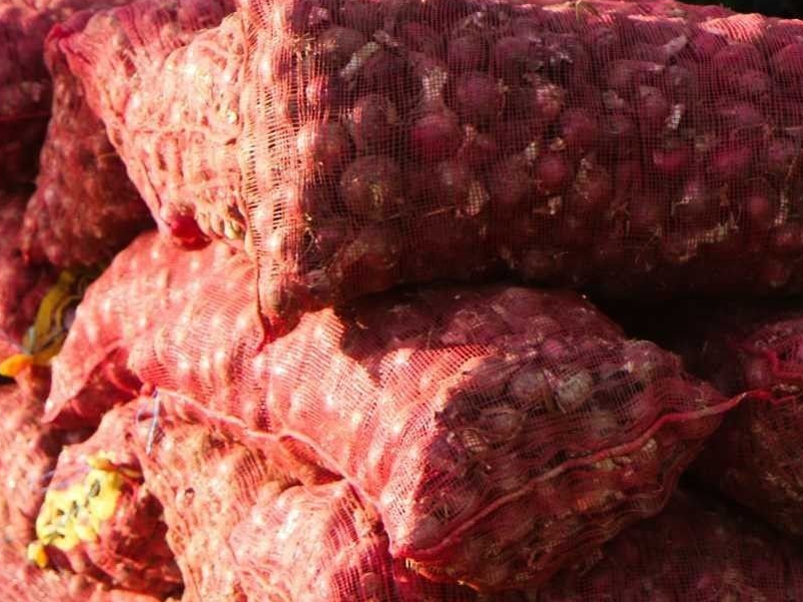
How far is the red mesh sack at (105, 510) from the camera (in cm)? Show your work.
Endpoints: (146, 398), (146, 594)
Actual size: about 34.6 cm
Size in the image = 594 - 398 = 196 px
Focal length: about 2090 px
Distance = focal length * actual size / size in the image = 2090 * 34.6 / 196 = 368.9 cm
